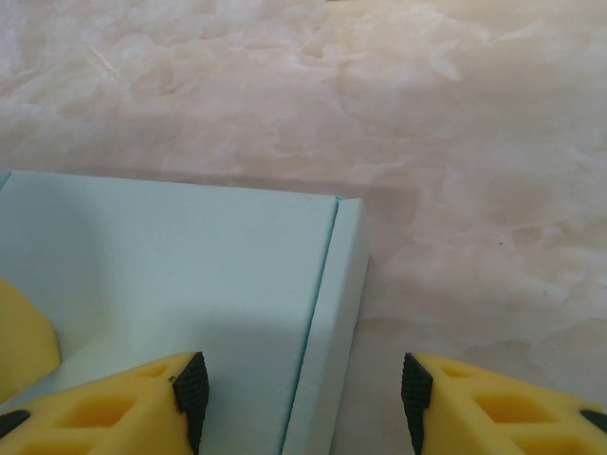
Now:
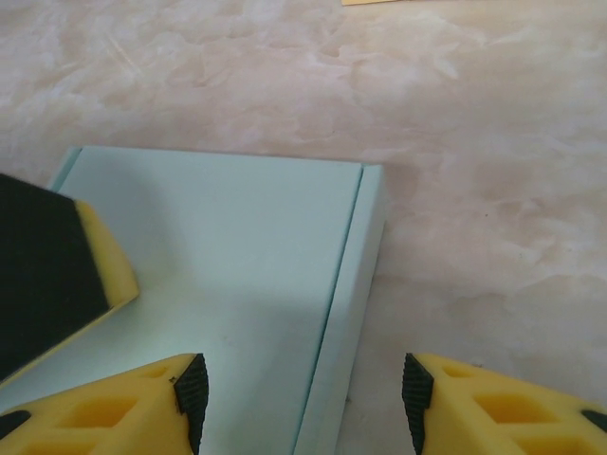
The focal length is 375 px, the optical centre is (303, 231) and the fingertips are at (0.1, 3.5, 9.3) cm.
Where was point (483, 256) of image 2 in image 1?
[499, 293]
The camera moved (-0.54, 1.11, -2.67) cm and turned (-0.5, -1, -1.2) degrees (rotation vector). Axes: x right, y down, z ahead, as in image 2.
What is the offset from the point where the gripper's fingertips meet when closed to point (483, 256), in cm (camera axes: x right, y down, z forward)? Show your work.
Same point in image 1: (499, 293)
Lens distortion: small
Corrected for the turn = (499, 293) rotated by (0.5, 1, 1.2) degrees = (506, 294)
Disparity in y = 294 − 256 = 38 px
Pixels from centre = 294 − 231 = 63 px
Depth = (focal length × move down − pixels from centre × move ahead) / disparity = (375 × 1.11 − 63 × (-2.67)) / 38 = (416.25 − (-168.21)) / 38 = 584.46 / 38 = 15.4 cm
Right of the camera = (x − centre x) × depth / focal length = (483 − 303) × 15.4 / 375 = 7.4 cm
Down from the camera = (y − centre y) × depth / focal length = (256 − 231) × 15.4 / 375 = 1.0 cm
Offset = (right, down, depth) − fingertips = (7.4, 1.0, 15.4) − (0.1, 3.5, 9.3) = (7.3, -2.5, 6.1) cm
Between the fingers? no
